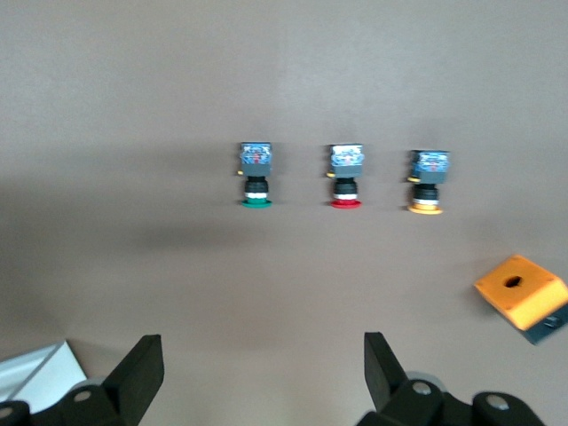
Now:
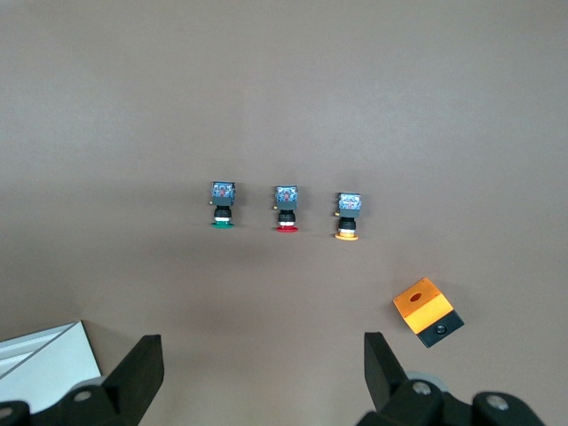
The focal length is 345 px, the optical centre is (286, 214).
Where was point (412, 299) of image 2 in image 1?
[507, 284]
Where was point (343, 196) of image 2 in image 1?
[423, 155]
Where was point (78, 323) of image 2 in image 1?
[63, 344]
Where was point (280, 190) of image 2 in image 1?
[337, 150]
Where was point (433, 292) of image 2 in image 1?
[542, 276]
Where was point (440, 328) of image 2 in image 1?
[552, 321]
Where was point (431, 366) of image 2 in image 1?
[514, 358]
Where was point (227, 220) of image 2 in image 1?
[264, 196]
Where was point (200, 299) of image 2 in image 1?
[227, 301]
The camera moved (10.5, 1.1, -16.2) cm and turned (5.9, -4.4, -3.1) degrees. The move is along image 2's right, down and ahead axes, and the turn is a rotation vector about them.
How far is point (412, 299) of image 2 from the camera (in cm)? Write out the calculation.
Same point in image 1: (507, 284)
Lens distortion: small
With the camera's turn undone = (507, 284) rotated by (-5.9, 4.4, 3.1) degrees = (548, 341)
Disparity in x = 548 - 412 = 136 px
Pixels from centre = 548 - 286 = 262 px
Depth = (focal length * move right - pixels from centre * move ahead) / disparity = (345 * 10.5 - 262 * (-16.2)) / 136 = (3622.5 - (-4244.4)) / 136 = 7866.9 / 136 = 57.8 cm
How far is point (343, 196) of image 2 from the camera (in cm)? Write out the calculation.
Same point in image 1: (423, 155)
Lens distortion: small
With the camera's turn undone = (423, 155) rotated by (-5.9, 4.4, 3.1) degrees = (455, 198)
Disparity in x = 455 - 343 = 112 px
Pixels from centre = 455 - 286 = 169 px
Depth = (focal length * move right - pixels from centre * move ahead) / disparity = (345 * 10.5 - 169 * (-16.2)) / 112 = (3622.5 - (-2737.8)) / 112 = 6360.3 / 112 = 56.8 cm
